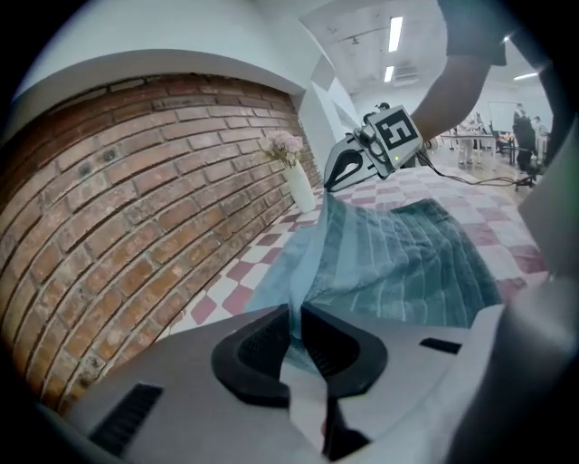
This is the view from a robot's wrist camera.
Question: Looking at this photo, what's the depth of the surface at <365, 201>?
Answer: About 0.410m.

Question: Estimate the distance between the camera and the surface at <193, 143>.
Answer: About 0.321m.

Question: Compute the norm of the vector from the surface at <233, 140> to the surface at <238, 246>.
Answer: About 0.402m.

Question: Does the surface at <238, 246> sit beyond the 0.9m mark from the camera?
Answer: No.

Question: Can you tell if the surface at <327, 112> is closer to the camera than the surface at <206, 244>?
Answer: No.

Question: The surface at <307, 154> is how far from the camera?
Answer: About 0.869m.

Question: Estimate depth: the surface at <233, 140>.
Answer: About 0.436m.

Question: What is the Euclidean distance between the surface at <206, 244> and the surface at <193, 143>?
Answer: About 0.318m.

